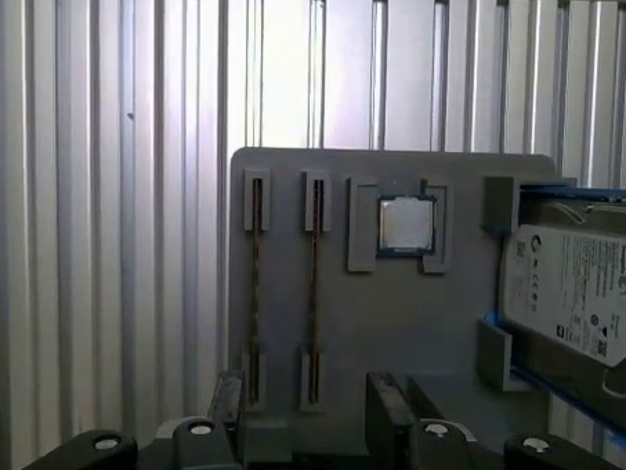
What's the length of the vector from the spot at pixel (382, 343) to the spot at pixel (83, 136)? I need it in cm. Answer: 22.9
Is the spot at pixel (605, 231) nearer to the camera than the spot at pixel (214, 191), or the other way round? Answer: spot at pixel (605, 231)
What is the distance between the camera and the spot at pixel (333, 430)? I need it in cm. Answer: 35.8
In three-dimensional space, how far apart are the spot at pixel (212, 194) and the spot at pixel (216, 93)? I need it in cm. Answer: 6.3
